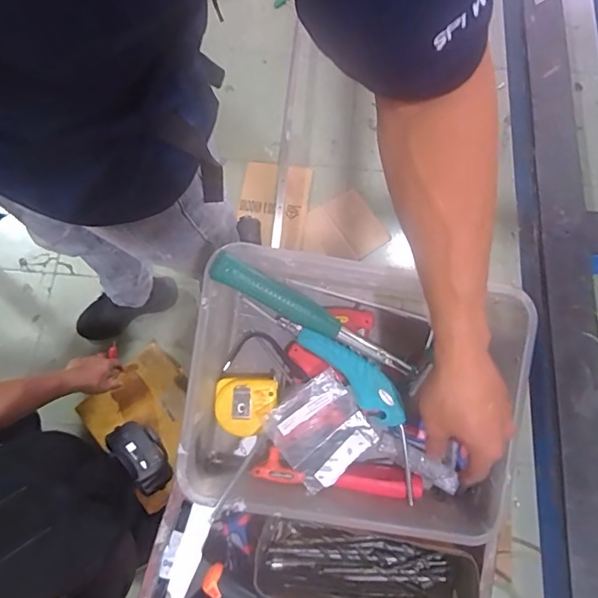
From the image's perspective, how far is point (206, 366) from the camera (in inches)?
19.90

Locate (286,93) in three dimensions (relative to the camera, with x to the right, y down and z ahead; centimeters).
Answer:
(-4.0, -65.6, 151.5)

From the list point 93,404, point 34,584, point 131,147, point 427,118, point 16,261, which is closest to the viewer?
point 427,118

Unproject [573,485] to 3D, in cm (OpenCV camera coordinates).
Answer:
(24.9, 16.9, 42.0)

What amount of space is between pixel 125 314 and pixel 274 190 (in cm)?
53.5

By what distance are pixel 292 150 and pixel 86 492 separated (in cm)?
114.0

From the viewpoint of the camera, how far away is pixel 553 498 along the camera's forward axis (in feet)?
1.40

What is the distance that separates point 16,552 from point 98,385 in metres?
0.63

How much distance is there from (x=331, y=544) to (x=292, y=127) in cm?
121.6

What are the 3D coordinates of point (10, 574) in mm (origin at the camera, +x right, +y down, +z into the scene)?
(-279, 267, 463)

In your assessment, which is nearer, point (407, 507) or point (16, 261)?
point (407, 507)

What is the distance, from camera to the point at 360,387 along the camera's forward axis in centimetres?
52.1

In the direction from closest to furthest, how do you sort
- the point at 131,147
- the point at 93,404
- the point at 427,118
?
the point at 427,118
the point at 131,147
the point at 93,404

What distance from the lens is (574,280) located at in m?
0.47

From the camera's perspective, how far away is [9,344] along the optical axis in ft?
4.27

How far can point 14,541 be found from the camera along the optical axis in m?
0.46

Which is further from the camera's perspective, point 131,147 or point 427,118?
point 131,147

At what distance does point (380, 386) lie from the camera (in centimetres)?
51.5

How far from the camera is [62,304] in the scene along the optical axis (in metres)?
1.33

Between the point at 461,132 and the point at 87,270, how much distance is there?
123.8 centimetres

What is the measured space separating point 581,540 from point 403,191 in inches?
13.50

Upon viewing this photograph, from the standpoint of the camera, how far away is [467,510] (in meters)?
0.52

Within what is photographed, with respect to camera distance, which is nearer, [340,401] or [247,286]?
[247,286]
